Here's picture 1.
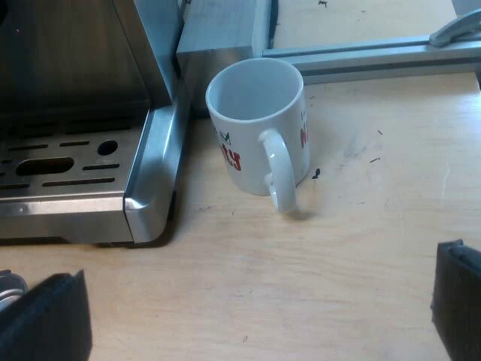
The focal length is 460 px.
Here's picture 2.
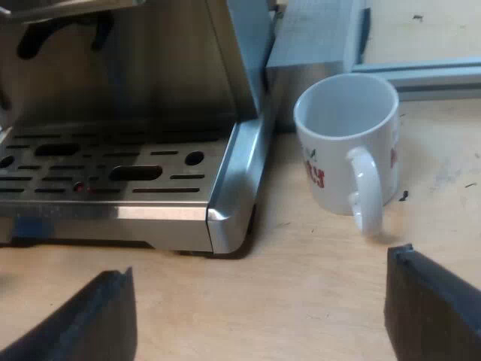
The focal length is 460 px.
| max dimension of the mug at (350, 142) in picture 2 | 12.2 cm |
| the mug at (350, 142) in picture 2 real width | 7.6 cm |
